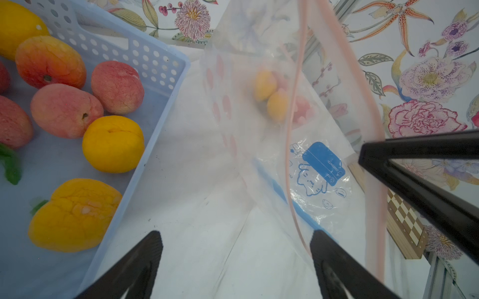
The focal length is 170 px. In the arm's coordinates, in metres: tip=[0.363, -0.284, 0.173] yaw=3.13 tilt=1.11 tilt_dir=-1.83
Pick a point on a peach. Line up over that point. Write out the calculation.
Peach: at (65, 108)
Spot straight below the gripper: (182, 253)
Gap right in the picture ≈ -0.156 m
Gap up in the picture ≈ 0.121 m
Picture right, in the arm's axes = (cos(yaw), sin(yaw)) = (cos(3.13), sin(3.13)) = (-1.000, 0.012)
Picture up, in the arm's axes = (-sin(yaw), cos(yaw)) = (-0.012, -1.000)
Move = gap right × picture right + gap up × picture up = -0.156 × (-1.000, 0.012) + 0.121 × (-0.012, -1.000) = (0.155, -0.123) m
New position = tip + move = (0.363, -0.284) + (0.155, -0.123) = (0.518, -0.407) m
Length of the move = √(0.155² + (-0.123)²) = 0.198 m
Lined up before moving (within 0.02 m)? 0.198 ≥ 0.02, so no
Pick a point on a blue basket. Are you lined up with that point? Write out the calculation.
Blue basket: at (39, 272)
Spot straight below the gripper: (182, 253)
Gap right in the picture ≈ -0.130 m
Gap up in the picture ≈ -0.017 m
Picture right, in the arm's axes = (cos(yaw), sin(yaw)) = (cos(3.13), sin(3.13)) = (-1.000, 0.012)
Picture up, in the arm's axes = (-sin(yaw), cos(yaw)) = (-0.012, -1.000)
Move = gap right × picture right + gap up × picture up = -0.130 × (-1.000, 0.012) + (-0.017) × (-0.012, -1.000) = (0.130, 0.015) m
New position = tip + move = (0.363, -0.284) + (0.130, 0.015) = (0.493, -0.269) m
Length of the move = √(0.130² + 0.015²) = 0.131 m
Lined up (within 0.02 m)? 0.131 ≥ 0.02, so no
